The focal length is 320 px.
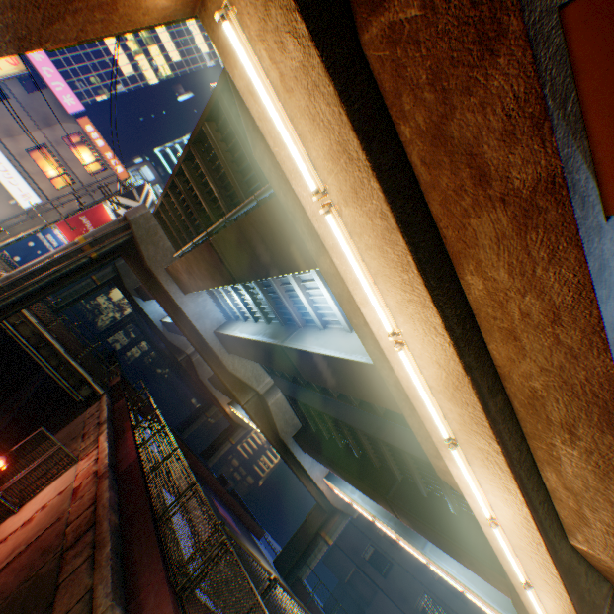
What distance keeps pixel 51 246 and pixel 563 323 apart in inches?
1452

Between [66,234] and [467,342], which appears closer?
[467,342]

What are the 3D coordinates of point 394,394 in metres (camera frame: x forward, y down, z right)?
(7.74, 2.13, 2.16)

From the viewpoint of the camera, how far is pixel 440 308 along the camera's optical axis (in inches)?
166

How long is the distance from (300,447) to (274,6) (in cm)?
2814

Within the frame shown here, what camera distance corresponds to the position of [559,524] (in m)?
6.19

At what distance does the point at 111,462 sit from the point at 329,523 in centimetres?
2481

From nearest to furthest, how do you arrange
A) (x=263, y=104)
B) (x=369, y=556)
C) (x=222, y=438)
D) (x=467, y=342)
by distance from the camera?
(x=263, y=104)
(x=467, y=342)
(x=369, y=556)
(x=222, y=438)

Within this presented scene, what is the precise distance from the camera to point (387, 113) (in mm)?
3686

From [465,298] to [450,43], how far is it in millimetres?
2967

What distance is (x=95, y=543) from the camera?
26.9 feet

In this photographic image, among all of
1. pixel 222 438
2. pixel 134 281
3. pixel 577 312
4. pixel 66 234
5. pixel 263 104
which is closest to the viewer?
pixel 577 312

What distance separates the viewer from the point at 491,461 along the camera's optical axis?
542 cm

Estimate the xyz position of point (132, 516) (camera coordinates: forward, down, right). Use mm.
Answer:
(8677, 5703, -4728)

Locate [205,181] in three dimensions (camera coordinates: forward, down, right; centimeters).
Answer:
(1354, -537, -434)

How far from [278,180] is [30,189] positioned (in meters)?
31.8

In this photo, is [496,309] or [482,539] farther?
[482,539]

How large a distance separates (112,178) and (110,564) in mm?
32481

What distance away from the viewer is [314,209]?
4664mm

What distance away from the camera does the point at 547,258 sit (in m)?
3.42

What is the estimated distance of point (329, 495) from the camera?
2864cm

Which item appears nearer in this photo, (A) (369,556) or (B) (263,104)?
(B) (263,104)

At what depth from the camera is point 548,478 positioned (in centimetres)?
563
